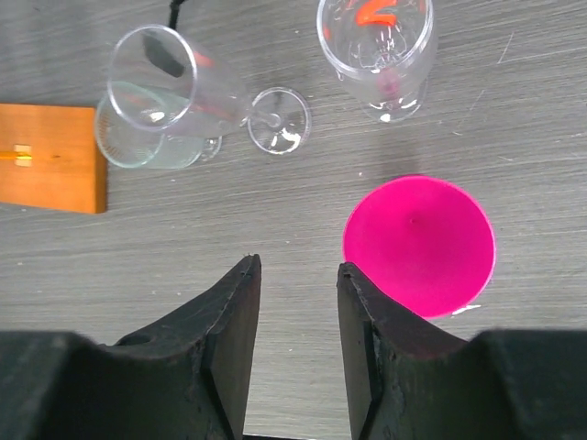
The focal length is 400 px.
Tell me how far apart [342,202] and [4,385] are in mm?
373

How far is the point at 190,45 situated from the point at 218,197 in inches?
9.66

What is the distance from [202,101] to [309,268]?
0.242 meters

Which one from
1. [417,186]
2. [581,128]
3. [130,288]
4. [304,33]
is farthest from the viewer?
[130,288]

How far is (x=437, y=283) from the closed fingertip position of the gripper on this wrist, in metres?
0.109

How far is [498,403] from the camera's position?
1.27 inches

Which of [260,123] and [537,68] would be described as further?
[260,123]

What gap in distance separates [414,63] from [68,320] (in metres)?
0.518

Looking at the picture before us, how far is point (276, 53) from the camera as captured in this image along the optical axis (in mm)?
397

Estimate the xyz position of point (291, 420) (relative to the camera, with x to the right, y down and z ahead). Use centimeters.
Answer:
(-0.2, 22.6, 44.5)

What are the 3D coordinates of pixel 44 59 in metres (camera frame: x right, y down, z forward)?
(-0.297, -0.192, 0.478)

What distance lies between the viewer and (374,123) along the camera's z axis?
14.89 inches

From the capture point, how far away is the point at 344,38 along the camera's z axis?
8.51 inches

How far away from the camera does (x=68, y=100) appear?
1.560ft

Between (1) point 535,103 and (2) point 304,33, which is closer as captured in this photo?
(1) point 535,103

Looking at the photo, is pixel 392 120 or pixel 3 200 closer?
pixel 392 120

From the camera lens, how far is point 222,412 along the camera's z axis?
0.255ft

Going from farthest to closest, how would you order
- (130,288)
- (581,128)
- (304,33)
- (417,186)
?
(130,288)
(304,33)
(581,128)
(417,186)

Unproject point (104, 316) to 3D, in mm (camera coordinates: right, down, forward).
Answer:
(-237, 121, 501)

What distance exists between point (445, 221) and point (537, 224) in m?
0.189

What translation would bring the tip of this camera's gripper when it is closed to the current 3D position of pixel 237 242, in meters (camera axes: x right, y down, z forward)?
(-0.063, 0.007, 0.286)

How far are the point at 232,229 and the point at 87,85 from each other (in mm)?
242

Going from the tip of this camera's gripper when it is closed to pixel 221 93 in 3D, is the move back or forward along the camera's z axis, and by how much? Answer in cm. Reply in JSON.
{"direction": "forward", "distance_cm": 8.3}

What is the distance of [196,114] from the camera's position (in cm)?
21.4

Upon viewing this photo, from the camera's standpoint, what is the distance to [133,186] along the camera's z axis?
0.465m

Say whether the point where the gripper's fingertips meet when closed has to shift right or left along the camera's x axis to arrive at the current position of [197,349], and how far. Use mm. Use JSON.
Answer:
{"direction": "left", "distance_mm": 17}

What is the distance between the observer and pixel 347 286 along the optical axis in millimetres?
114
